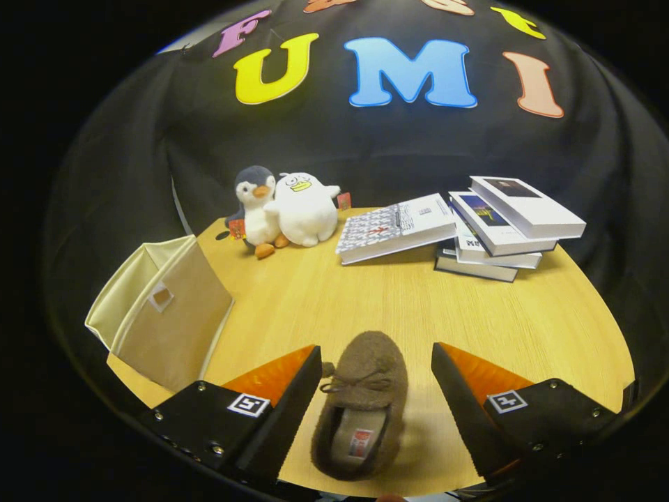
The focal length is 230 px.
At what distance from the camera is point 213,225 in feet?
2.756

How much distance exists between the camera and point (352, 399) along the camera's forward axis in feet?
0.616

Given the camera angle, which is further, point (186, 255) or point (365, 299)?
point (365, 299)

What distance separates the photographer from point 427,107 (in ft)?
1.510

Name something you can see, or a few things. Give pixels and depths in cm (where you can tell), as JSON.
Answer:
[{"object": "white duck", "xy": [303, 207], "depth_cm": 52.2}, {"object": "grey penguin", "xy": [257, 210], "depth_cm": 52.9}, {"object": "brown fuzzy slipper", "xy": [363, 401], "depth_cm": 18.3}, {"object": "beige fabric storage box", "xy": [165, 314]}, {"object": "wooden table", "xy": [411, 306], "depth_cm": 35.3}]

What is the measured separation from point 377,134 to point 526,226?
1.562 feet

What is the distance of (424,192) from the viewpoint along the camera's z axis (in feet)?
2.062

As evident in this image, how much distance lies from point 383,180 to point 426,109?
0.282 meters

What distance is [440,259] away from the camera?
39.3cm

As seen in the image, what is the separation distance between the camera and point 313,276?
1.546 feet

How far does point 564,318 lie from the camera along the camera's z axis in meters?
0.223

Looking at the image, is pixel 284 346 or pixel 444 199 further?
pixel 444 199

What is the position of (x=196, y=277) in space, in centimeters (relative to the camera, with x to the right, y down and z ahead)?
(-23.9, 4.6, 33.7)

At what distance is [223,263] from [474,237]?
2.024ft

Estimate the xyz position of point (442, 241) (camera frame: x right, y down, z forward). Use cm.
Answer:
(21.9, -2.4, 42.9)

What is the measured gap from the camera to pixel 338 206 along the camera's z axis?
60.5 cm

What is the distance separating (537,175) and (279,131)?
0.825 meters

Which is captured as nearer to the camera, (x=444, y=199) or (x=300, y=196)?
(x=300, y=196)
